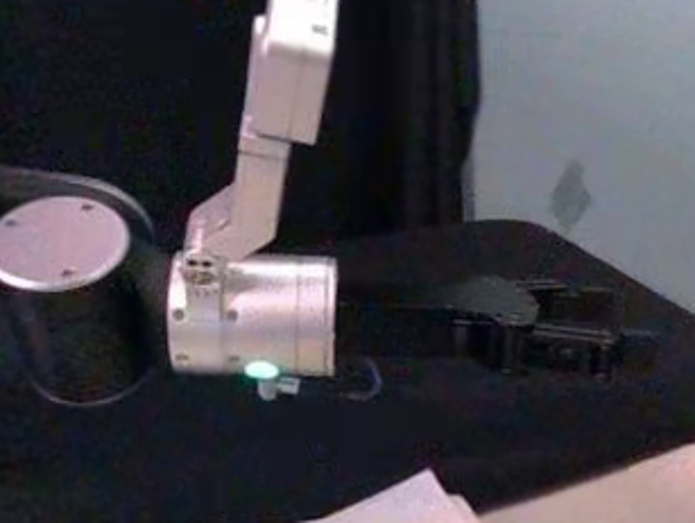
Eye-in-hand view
What's the camera's distance to the spot at pixel column 573, row 175 (inches)? Number only. -> 34.8
In this image, which is closer: the spot at pixel column 311, row 295 or the spot at pixel column 109, row 53? -> spot at pixel column 311, row 295
Give me the range from the camera to the spot at pixel column 80, row 381. I need it in inches. Number only. -> 16.6
need distance the spot at pixel column 37, row 28 to the spot at pixel column 591, row 71
I need it in inches. Number only. -> 19.6
Give me the difference in range between the spot at pixel column 37, row 28 and the spot at pixel column 3, row 435, the first being farther. I need it in inches. Number only. -> 10.3
How far from the camera would you say the spot at pixel column 591, row 71 is (inches)? Number only. -> 32.7
